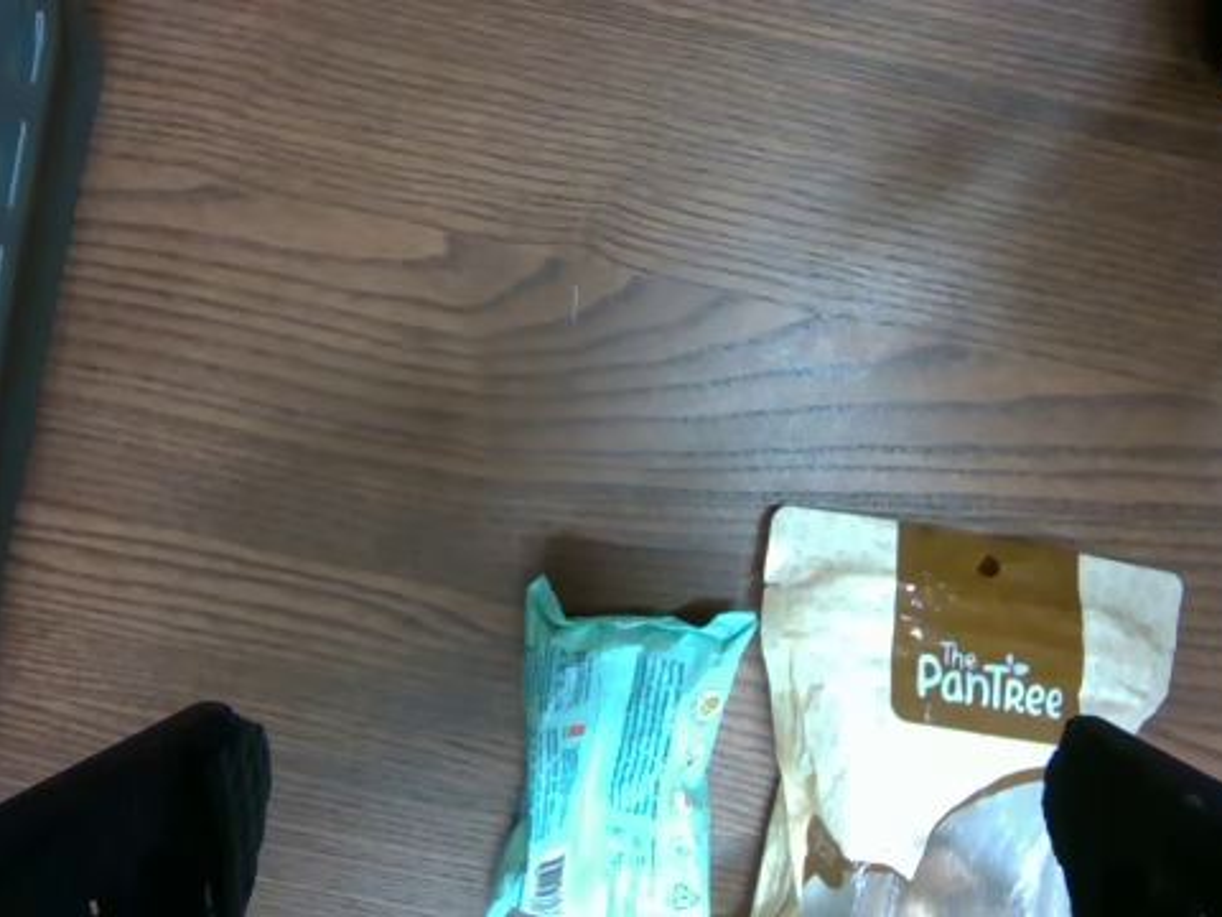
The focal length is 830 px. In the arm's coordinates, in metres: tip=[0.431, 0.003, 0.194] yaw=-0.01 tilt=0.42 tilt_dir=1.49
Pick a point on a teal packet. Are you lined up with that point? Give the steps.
Teal packet: pixel (607, 750)
Where the gripper would land: (627, 534)
Error right in the picture: about -0.006 m
Error up in the picture: about -0.069 m
Picture right, in the arm's axes = (cos(yaw), sin(yaw)) = (cos(-0.01), sin(-0.01)) = (1.000, -0.010)
Picture up, in the arm's axes = (-sin(yaw), cos(yaw)) = (0.010, 1.000)
Move = error right * picture right + error up * picture up = -0.006 * (1.000, -0.010) + (-0.069) * (0.010, 1.000) = (-0.007, -0.069) m
New position = tip + move = (0.431, 0.003) + (-0.007, -0.069) = (0.424, -0.066) m
Distance to move = sqrt((-0.007)^2 + (-0.069)^2) = 0.069 m
Lined up (within 0.02 m)? 0.069 >= 0.02, so no
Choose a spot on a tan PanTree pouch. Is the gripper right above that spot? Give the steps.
Tan PanTree pouch: pixel (981, 676)
Where the gripper would land: (627, 534)
Error right in the picture: about 0.116 m
Error up in the picture: about -0.042 m
Picture right, in the arm's axes = (cos(yaw), sin(yaw)) = (cos(-0.01), sin(-0.01)) = (1.000, -0.010)
Picture up, in the arm's axes = (-sin(yaw), cos(yaw)) = (0.010, 1.000)
Move = error right * picture right + error up * picture up = 0.116 * (1.000, -0.010) + (-0.042) * (0.010, 1.000) = (0.116, -0.043) m
New position = tip + move = (0.431, 0.003) + (0.116, -0.043) = (0.547, -0.040) m
Distance to move = sqrt(0.116^2 + (-0.043)^2) = 0.124 m
Lined up (within 0.02 m)? 0.124 >= 0.02, so no
